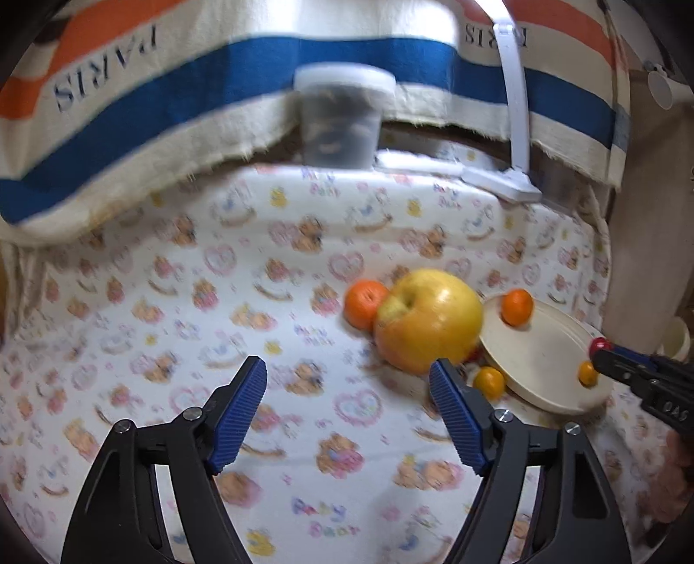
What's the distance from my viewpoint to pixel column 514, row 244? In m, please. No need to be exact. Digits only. 0.29
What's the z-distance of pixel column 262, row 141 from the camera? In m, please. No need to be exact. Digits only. 0.21
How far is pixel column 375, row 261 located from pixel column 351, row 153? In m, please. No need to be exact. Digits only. 0.11
